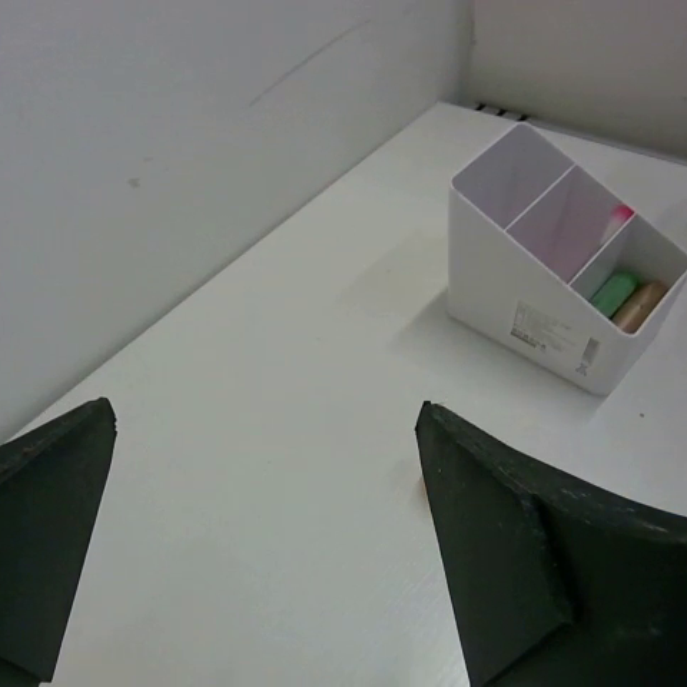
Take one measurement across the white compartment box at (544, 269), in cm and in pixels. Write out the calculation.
Physical span ≈ 13.6 cm
Edge pixels: (490, 337), (607, 191)
Span in pixels = sqrt((607 - 490)^2 + (337 - 191)^2) = 187 px
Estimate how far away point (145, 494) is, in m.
0.424
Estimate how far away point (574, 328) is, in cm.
38.3
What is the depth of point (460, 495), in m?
0.115
